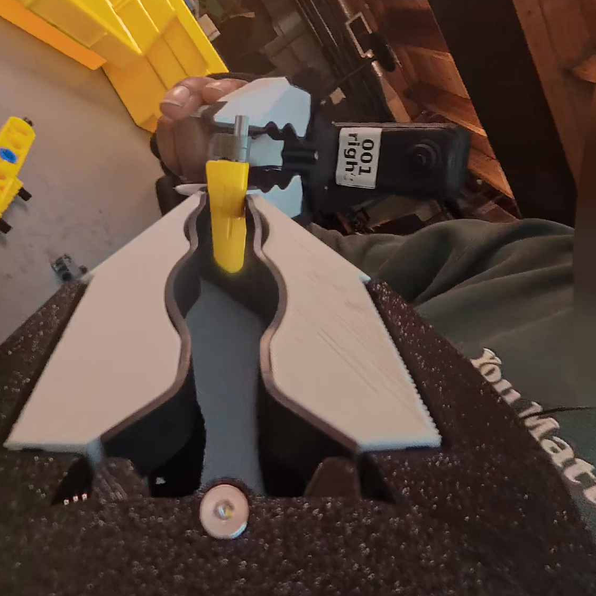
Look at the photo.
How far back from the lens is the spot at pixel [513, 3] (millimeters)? The camera is 3636 millimeters from the spot at pixel [513, 3].
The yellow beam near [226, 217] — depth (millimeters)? 143 millimeters.
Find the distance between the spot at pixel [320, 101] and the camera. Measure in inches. Estimated at 9.9 inches.
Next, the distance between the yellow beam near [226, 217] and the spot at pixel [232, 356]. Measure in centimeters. Looks like 21.5 centimeters.
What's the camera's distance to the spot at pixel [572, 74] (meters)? I'd estimate 4.086 meters.
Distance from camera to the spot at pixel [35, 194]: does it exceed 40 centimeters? No
